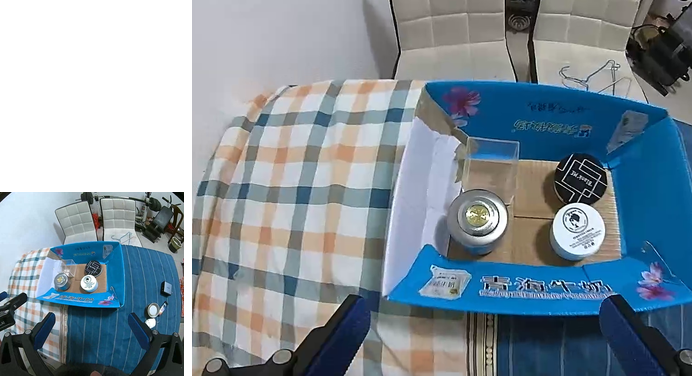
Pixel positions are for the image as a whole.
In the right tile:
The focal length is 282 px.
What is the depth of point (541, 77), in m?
0.83
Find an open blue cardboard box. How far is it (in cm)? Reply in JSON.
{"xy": [646, 214], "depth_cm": 32.5}
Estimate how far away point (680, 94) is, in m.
1.40
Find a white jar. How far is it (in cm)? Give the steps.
Location: (576, 229)
Endpoints: (568, 260), (586, 204)
Size in pixels = sqrt((586 - 568)**2 + (260 - 204)**2) = 59 px
Real size ~ 7.1 cm
Depth = focal length * real size / size in pixels = 282 * 7.1 / 59 = 33.9 cm
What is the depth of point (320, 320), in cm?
31.9
